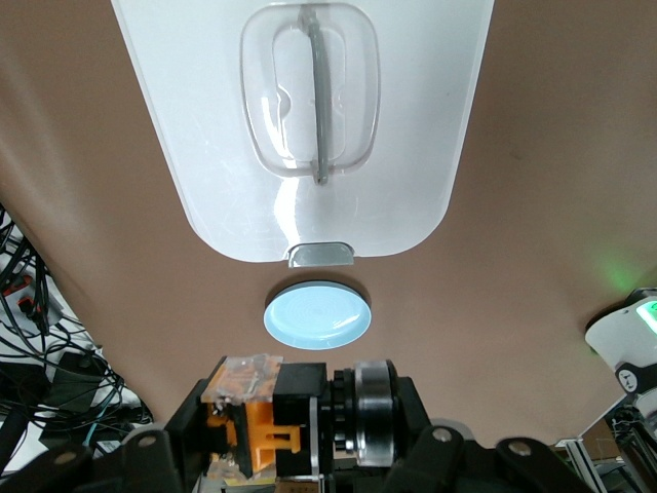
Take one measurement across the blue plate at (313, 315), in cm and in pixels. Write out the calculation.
Actual size ≈ 18.8 cm
Edge pixels: (264, 315), (371, 315)
Size in the image = 371 - 264 = 107 px
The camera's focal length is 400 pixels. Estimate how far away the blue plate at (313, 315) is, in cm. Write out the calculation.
Depth = focal length × actual size / size in the image = 400 × 18.8 / 107 = 70.3 cm
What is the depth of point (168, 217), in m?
0.548
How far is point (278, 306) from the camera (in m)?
0.685
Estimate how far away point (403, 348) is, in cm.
81.2
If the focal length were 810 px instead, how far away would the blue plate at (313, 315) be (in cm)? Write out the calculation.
Depth = focal length × actual size / size in the image = 810 × 18.8 / 107 = 142.3 cm
